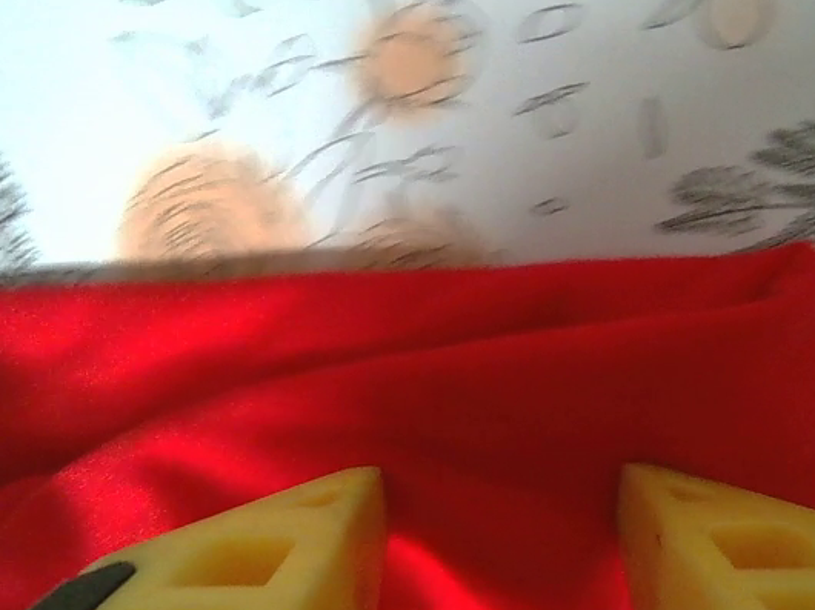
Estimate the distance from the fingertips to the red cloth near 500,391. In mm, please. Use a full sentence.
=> The Euclidean distance from the gripper fingertips to the red cloth near 500,391 is 17 millimetres.
